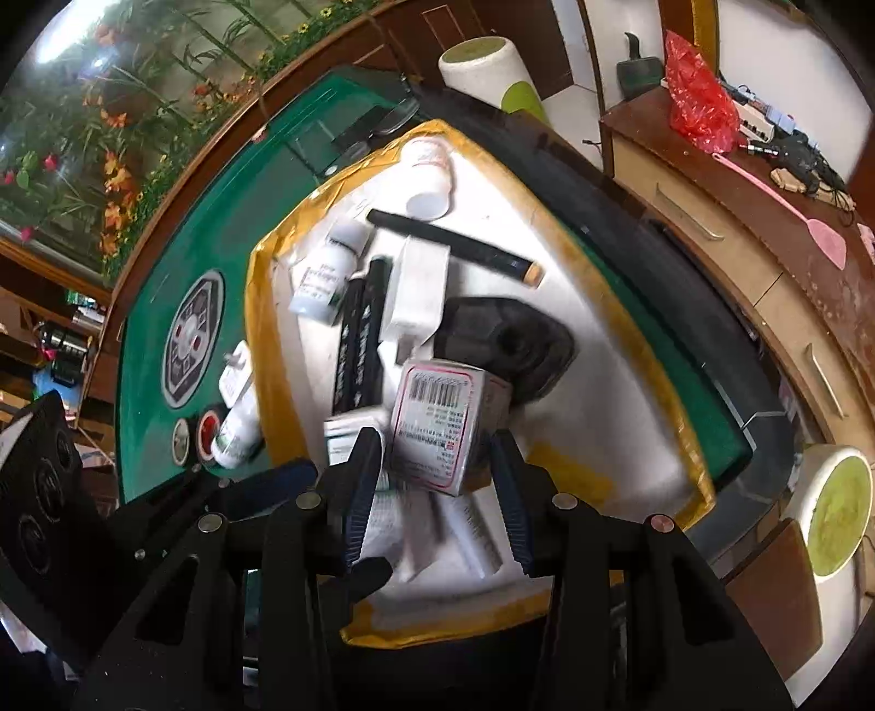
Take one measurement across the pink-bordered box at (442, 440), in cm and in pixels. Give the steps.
Real size ≈ 4.6 cm
Opposite edges: (431, 490), (462, 363)
Size in the image = √((462 - 431)² + (490 - 363)²) = 131 px
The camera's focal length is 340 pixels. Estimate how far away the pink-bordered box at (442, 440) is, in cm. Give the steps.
Depth = focal length × real size / size in the image = 340 × 4.6 / 131 = 11.9 cm
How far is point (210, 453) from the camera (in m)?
0.257
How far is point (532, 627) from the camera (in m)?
0.125
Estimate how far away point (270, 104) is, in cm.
86.9
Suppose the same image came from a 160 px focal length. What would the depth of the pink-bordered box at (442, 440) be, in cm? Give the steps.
Depth = focal length × real size / size in the image = 160 × 4.6 / 131 = 5.6 cm
